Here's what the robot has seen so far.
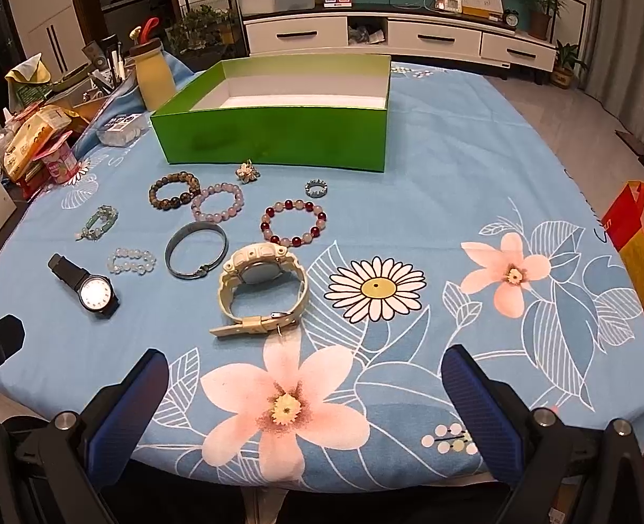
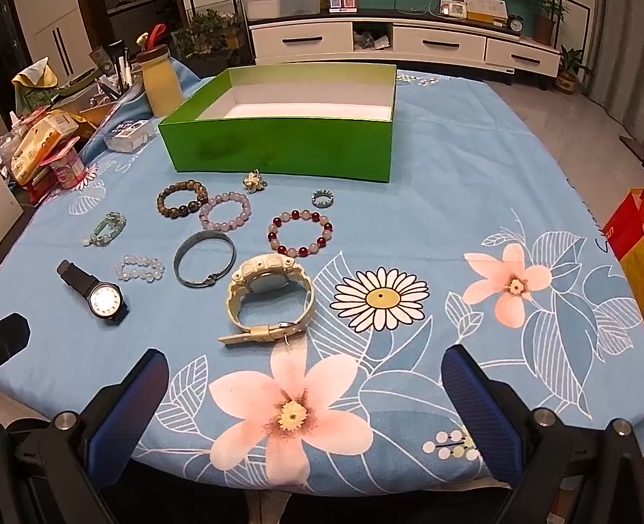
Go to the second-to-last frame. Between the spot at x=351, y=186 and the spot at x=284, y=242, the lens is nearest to the spot at x=284, y=242.
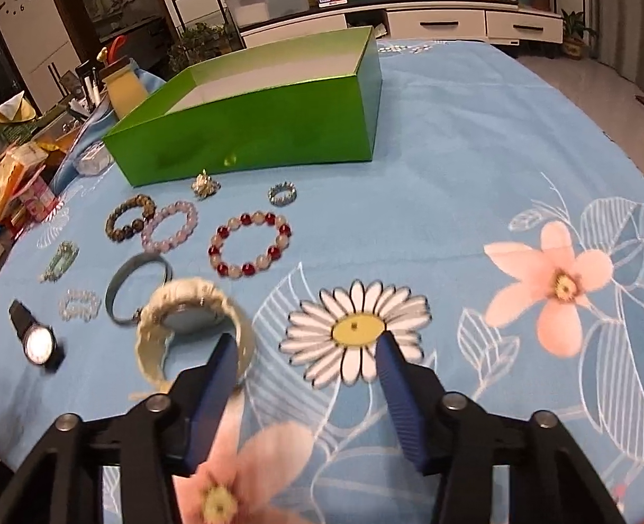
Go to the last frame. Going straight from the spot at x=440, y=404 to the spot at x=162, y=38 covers 4236 mm.
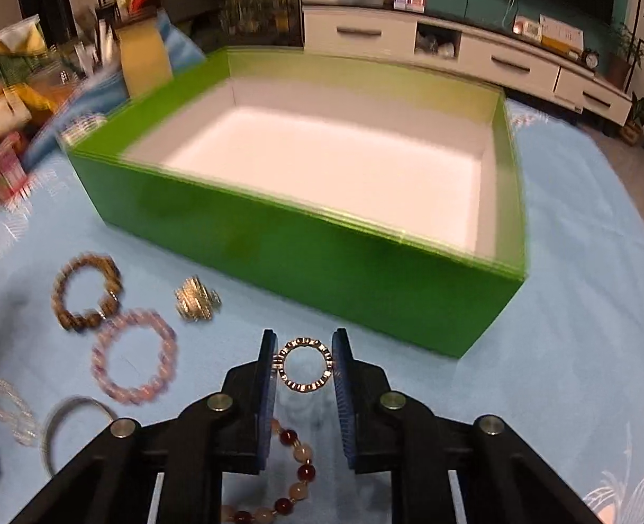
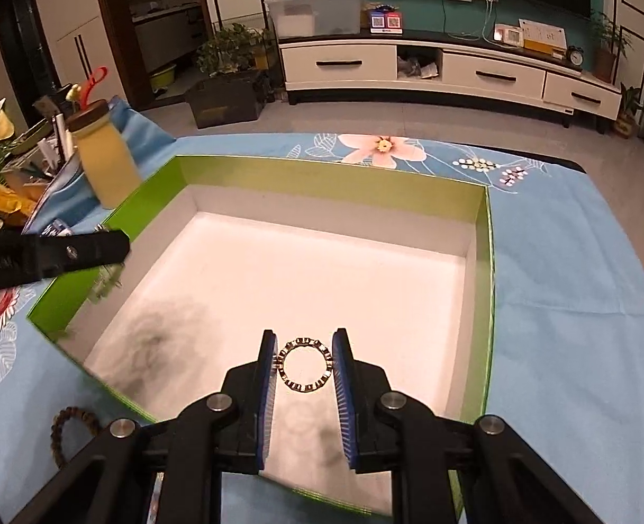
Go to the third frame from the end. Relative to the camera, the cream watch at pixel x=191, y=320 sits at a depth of 161 mm.
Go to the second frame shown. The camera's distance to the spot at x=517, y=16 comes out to 1413 mm.
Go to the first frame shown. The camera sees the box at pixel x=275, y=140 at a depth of 322 mm.
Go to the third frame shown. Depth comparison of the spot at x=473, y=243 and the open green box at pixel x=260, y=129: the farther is the open green box at pixel x=260, y=129.
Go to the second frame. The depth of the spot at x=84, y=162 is 437 mm.
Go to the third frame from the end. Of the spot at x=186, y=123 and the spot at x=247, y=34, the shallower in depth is the spot at x=186, y=123.
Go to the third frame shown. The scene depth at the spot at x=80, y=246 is 275 mm.
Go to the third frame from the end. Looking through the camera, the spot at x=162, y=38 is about 2808 mm away.
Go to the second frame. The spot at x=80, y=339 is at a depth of 232 mm.
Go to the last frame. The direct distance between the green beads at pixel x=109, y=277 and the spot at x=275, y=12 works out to 1654 mm.
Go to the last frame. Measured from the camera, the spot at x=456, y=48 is 1269 mm away.
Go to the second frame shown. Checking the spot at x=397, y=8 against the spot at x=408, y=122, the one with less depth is the spot at x=408, y=122.
